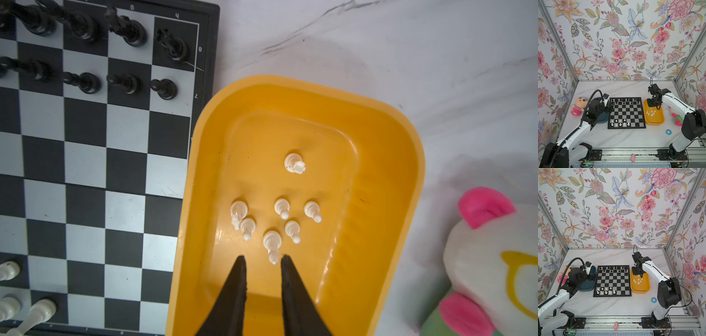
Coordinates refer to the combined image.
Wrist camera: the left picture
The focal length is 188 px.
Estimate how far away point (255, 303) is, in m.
0.214
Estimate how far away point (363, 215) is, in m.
0.177
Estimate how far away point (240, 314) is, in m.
0.068
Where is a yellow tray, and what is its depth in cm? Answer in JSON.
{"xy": [419, 162], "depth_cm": 13.0}
